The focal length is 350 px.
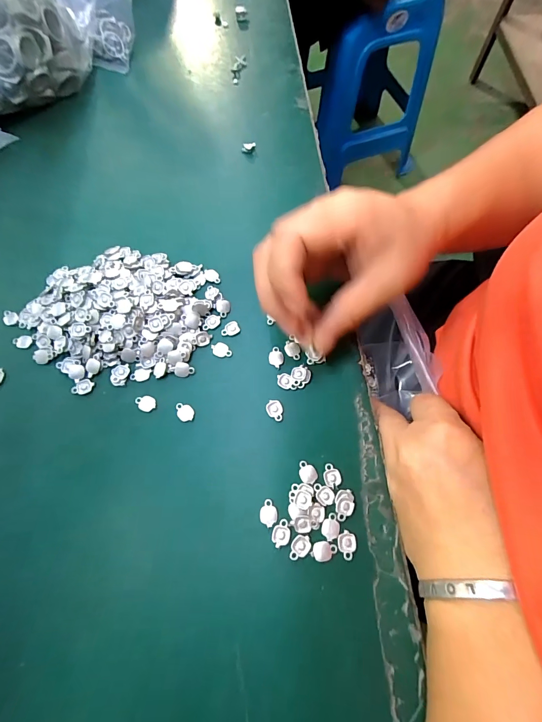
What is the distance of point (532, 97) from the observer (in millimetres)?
1188

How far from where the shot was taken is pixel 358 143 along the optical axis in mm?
1093

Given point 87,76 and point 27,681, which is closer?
point 27,681

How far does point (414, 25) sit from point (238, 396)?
1146mm

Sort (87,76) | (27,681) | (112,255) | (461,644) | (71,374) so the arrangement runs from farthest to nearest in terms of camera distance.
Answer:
(87,76) > (112,255) > (71,374) > (27,681) > (461,644)

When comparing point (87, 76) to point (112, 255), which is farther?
point (87, 76)

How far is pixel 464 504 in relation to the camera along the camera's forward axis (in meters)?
0.165

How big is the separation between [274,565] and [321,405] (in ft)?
0.308

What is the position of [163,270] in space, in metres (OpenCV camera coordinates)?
(-0.078, -0.066, 0.254)

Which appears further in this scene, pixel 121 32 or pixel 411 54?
pixel 411 54

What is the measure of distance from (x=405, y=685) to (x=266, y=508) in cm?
10.5

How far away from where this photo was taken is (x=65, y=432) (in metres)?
0.220

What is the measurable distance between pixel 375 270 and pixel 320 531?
0.486 feet

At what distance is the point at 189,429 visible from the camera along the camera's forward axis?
0.721 feet

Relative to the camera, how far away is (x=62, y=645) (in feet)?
0.593

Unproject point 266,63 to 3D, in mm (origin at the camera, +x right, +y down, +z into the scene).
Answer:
(-5, -301, 354)

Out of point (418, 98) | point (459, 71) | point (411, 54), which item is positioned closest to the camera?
point (418, 98)

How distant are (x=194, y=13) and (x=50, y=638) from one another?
0.571 metres

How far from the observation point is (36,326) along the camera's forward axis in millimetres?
246

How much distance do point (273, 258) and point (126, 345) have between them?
0.407 ft

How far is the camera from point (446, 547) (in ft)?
0.540

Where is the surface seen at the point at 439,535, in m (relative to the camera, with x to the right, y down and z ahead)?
(0.081, 0.084, 0.168)

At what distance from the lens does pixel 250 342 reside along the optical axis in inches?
9.47
